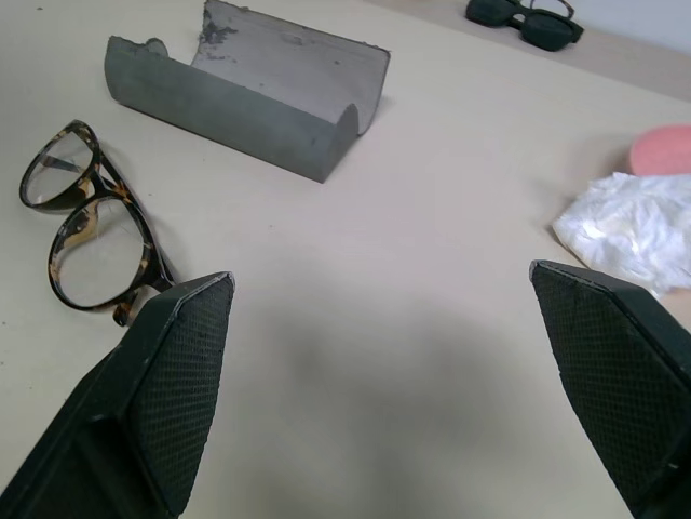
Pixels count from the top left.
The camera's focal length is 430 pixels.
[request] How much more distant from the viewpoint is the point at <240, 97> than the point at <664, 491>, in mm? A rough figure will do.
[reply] 185
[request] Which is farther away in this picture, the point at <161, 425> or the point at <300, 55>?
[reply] point at <300, 55>
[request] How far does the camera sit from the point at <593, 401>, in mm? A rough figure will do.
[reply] 77
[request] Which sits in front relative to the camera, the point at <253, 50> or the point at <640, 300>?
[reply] point at <640, 300>
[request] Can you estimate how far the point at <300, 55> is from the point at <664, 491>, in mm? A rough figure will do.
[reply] 321
